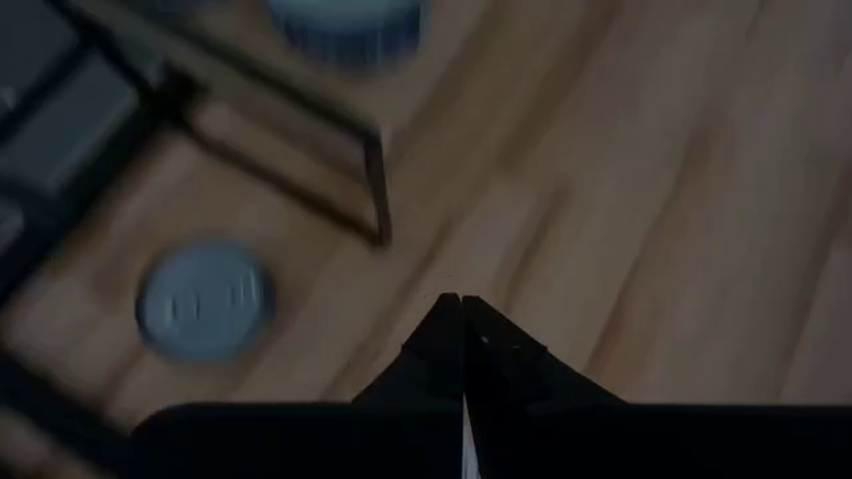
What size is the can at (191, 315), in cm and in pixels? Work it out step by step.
Actual span ≈ 8.7 cm
Endpoints: (156, 350), (252, 255)
Span in the image = √((252 − 156)² + (350 − 255)²) = 135 px
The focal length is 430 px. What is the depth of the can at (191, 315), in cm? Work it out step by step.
Distance from the camera = focal length × actual span ÷ span in the image = 430 × 8.7 ÷ 135 = 27.7 cm
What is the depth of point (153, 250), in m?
0.330
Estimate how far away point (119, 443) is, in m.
0.288
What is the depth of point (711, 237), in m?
0.354
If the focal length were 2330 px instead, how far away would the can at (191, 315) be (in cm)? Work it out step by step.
Distance from the camera = focal length × actual span ÷ span in the image = 2330 × 8.7 ÷ 135 = 150.2 cm
